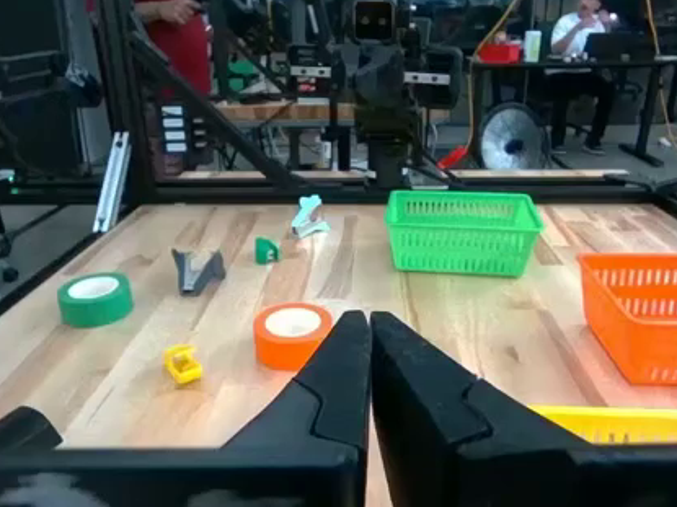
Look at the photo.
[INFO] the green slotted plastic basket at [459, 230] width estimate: 14 centimetres.
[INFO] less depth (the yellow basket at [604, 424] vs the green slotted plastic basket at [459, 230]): The yellow basket.
